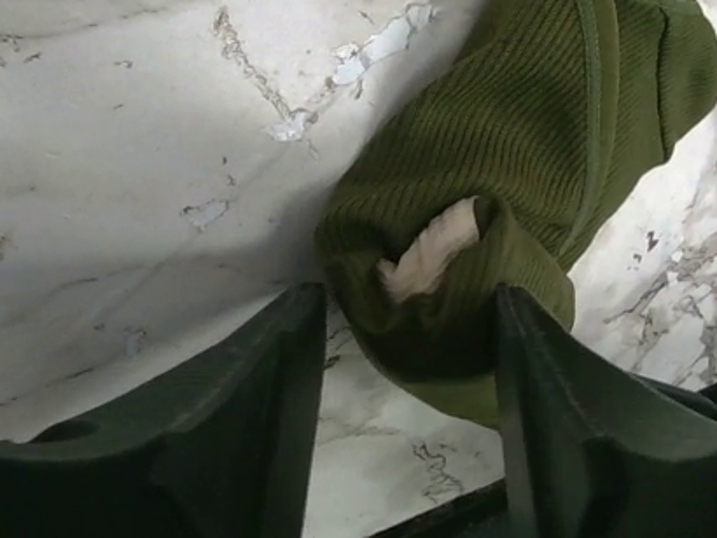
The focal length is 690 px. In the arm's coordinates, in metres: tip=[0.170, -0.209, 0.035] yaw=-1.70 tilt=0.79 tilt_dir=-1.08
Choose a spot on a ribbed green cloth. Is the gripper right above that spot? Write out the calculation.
Ribbed green cloth: pixel (579, 79)
Going straight down, the gripper lands at: (408, 301)
Gap right in the picture ≈ 0.047 m
Gap up in the picture ≈ 0.042 m
Picture right, in the arm's axes = (cos(yaw), sin(yaw)) = (cos(-1.70), sin(-1.70)) = (-0.129, -0.992)
Picture up, in the arm's axes = (-sin(yaw), cos(yaw)) = (0.992, -0.129)
Move = gap right × picture right + gap up × picture up = 0.047 × (-0.129, -0.992) + 0.042 × (0.992, -0.129) = (0.036, -0.052) m
Goal = tip + move = (0.170, -0.209) + (0.036, -0.052) = (0.206, -0.261) m
Length of the move = √(0.036² + (-0.052)²) = 0.063 m
Lined up (within 0.02 m)? 0.063 ≥ 0.02, so no
